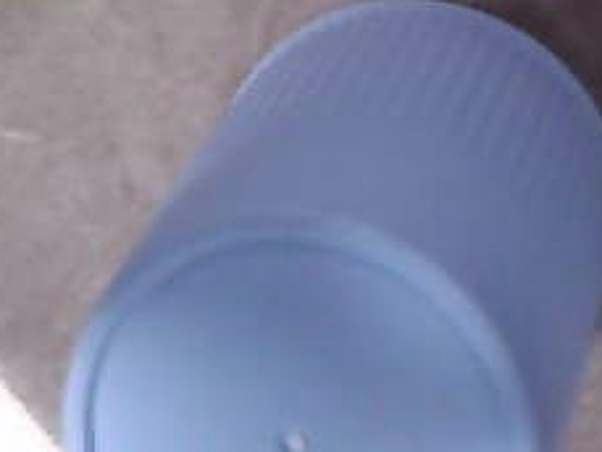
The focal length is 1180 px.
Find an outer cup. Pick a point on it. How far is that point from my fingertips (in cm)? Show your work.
Where the fingertips would meet: pixel (330, 354), depth ~ 12.3 cm
Outer cup: pixel (332, 356), depth ~ 12.8 cm
Forward = object depth - fingertip depth = 12.8 - 12.3 = 0.5 cm
Right of the fingertips ~ 0.0 cm
Down from the fingertips ~ 0.1 cm
Total distance = sqrt(forward**2 + right**2 + down**2) = sqrt(0.5**2 + 0.0**2 + 0.1**2) = 0.5 cm
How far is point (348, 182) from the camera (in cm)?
14.2
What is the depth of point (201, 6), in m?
0.243
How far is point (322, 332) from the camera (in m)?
0.128
